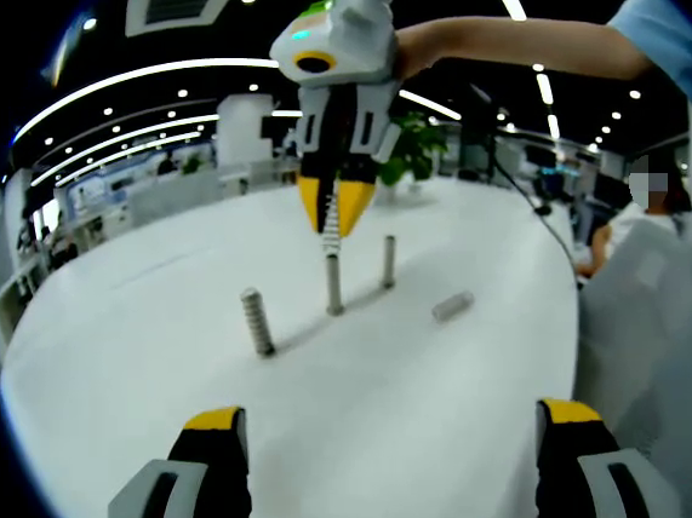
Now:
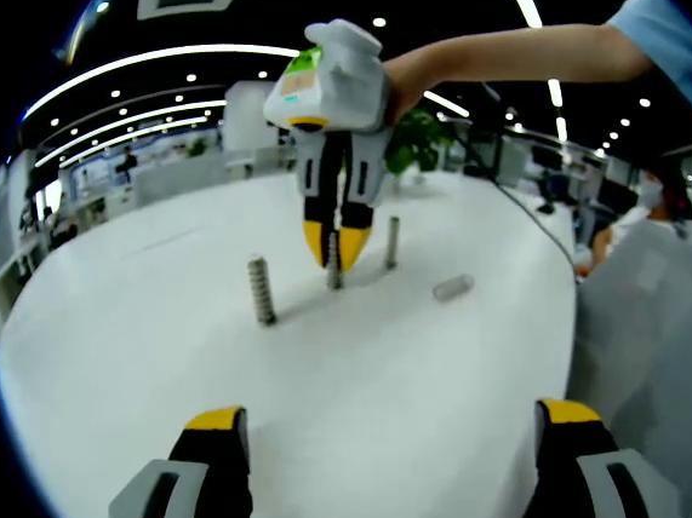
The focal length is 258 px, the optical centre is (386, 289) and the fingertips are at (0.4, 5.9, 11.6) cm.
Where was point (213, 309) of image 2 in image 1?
[211, 339]
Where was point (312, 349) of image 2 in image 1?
[312, 379]
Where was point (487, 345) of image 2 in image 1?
[489, 364]
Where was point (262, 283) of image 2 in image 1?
[258, 316]
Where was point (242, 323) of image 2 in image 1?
[240, 354]
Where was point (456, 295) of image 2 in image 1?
[456, 313]
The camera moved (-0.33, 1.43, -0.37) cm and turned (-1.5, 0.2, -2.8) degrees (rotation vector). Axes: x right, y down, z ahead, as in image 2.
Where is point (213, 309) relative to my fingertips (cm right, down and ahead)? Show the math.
Same point in image 1: (211, 339)
Lens distortion: too large to triangulate
Estimated depth ≈ 19.8 cm
Right of the camera ≈ -15.9 cm
Down from the camera ≈ 1.9 cm
From the fingertips = (right, down, depth) - fingertips = (-15.9, 1.9, 19.8) - (0.4, 5.9, 11.6) = (-16.3, -4.0, 8.2) cm
Is that point where the fingertips would close? no
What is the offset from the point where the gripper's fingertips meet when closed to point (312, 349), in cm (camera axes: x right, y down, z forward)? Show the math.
Same point in image 1: (312, 379)
Lens distortion: too large to triangulate
Estimated depth ≈ 17.6 cm
Right of the camera ≈ -5.4 cm
Down from the camera ≈ 4.3 cm
From the fingertips = (right, down, depth) - fingertips = (-5.4, 4.3, 17.6) - (0.4, 5.9, 11.6) = (-5.8, -1.6, 6.0) cm
Is that point where the fingertips would close? no
